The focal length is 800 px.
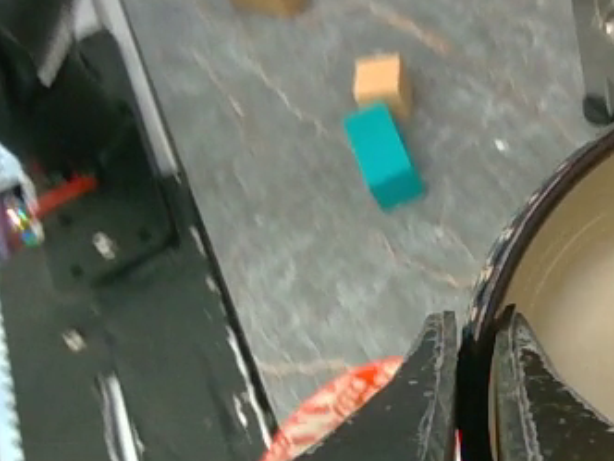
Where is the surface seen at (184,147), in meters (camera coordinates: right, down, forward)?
(-0.069, -0.049, 0.499)

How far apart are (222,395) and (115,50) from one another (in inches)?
10.74

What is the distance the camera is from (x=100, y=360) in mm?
432

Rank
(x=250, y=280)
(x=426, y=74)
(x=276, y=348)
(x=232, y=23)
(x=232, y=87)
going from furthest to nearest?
(x=232, y=23) → (x=232, y=87) → (x=426, y=74) → (x=250, y=280) → (x=276, y=348)

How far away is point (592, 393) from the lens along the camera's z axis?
152 mm

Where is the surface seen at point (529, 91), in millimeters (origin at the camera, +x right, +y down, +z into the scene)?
(121, -76, 423)

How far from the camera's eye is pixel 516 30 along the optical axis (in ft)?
1.47

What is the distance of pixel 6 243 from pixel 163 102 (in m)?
0.12

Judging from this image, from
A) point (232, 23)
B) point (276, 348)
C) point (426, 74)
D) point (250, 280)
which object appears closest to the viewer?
point (276, 348)

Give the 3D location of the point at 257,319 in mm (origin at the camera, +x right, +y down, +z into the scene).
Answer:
(-22, 44, 414)

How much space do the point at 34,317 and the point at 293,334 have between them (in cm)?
14.9

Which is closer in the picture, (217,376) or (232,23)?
(217,376)

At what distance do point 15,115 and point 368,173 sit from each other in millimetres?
177

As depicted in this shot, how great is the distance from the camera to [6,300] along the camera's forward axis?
47.9 centimetres

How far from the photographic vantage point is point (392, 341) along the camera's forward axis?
377 mm

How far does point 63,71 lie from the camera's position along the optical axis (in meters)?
0.46

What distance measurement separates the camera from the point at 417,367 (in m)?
0.11

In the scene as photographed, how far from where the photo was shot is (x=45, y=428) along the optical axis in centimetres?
42.3

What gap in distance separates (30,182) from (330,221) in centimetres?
18.9

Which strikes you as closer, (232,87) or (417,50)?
(417,50)

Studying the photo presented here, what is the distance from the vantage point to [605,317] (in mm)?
153

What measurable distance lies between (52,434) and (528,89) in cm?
29.6

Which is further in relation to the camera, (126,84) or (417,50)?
(126,84)
